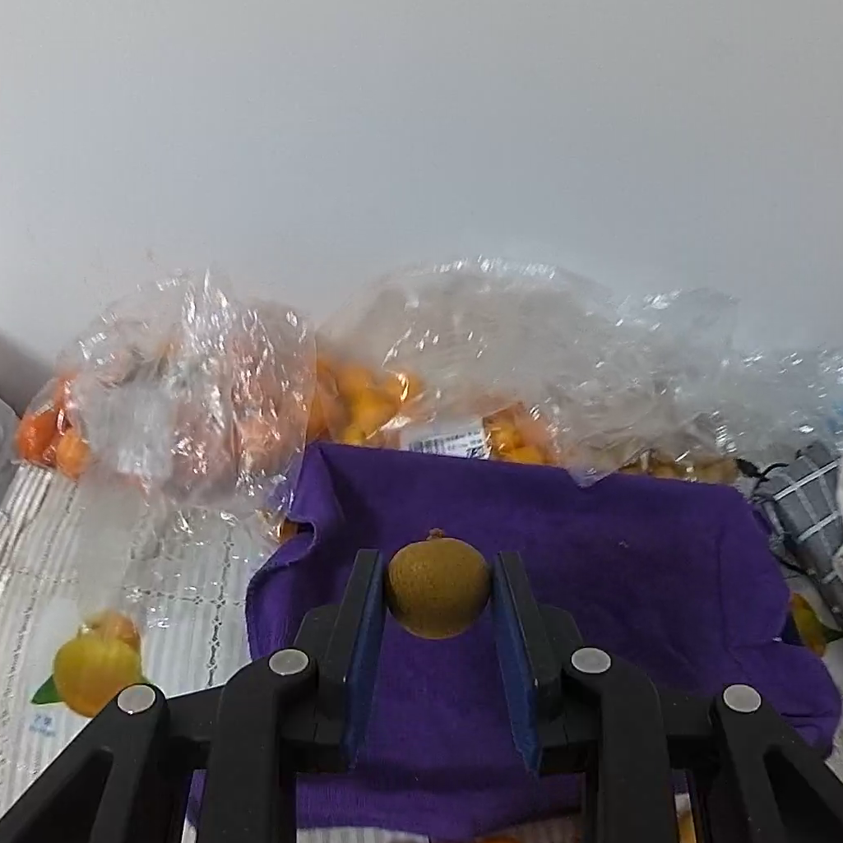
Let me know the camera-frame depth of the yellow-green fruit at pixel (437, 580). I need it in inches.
Estimated at 4.4 in.
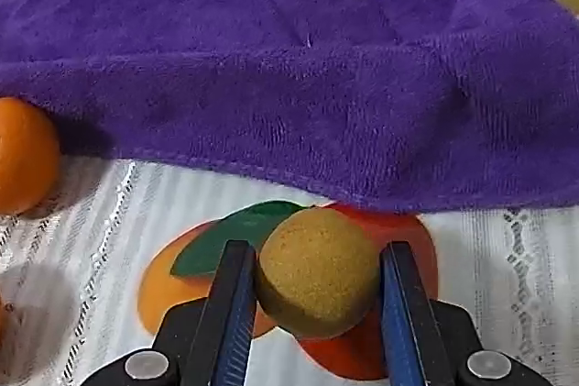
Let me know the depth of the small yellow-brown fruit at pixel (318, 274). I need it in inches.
Estimated at 4.2 in.
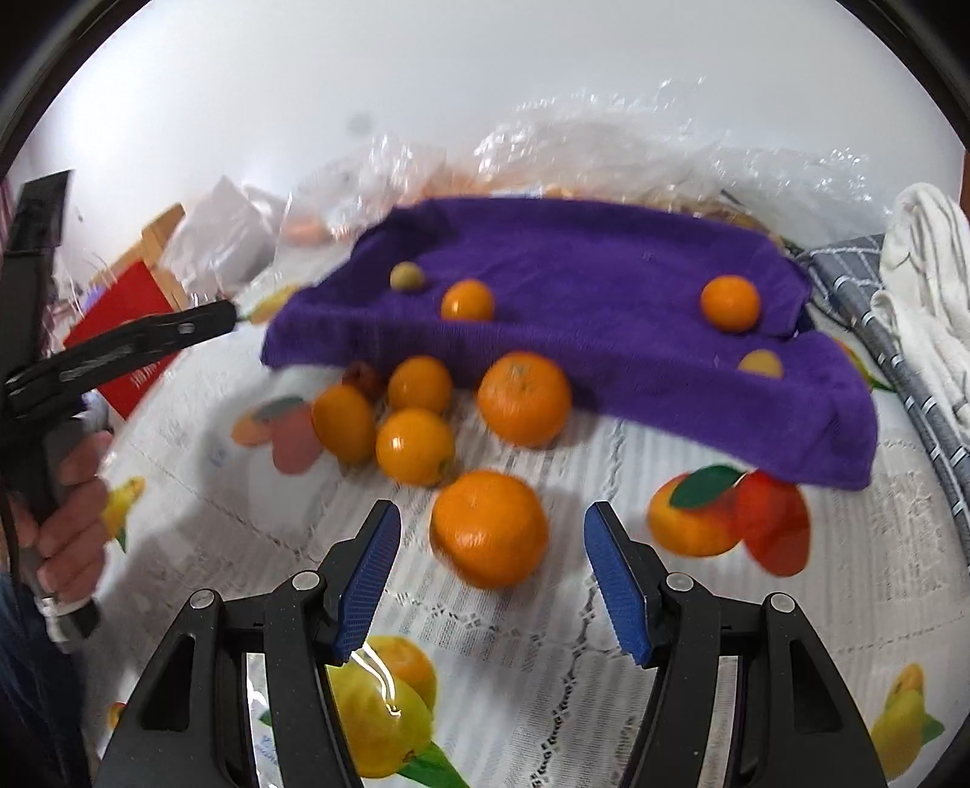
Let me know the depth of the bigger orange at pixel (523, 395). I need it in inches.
Estimated at 6.0 in.
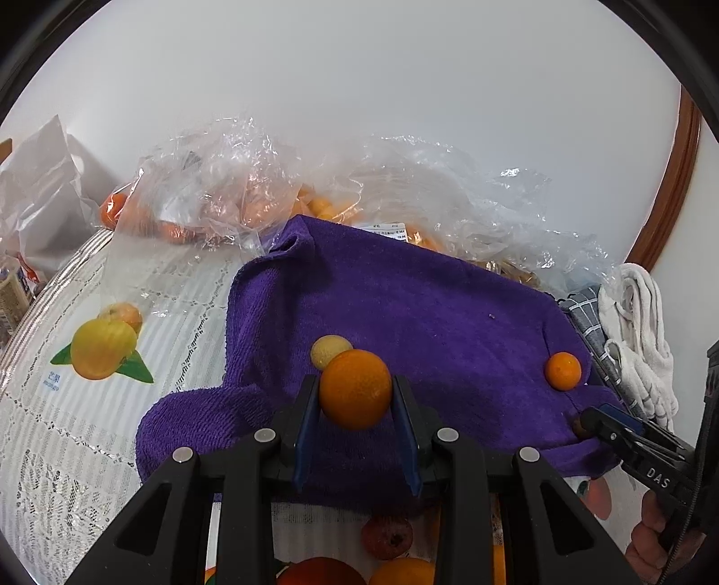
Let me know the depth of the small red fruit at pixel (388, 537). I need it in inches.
Estimated at 3.5 in.
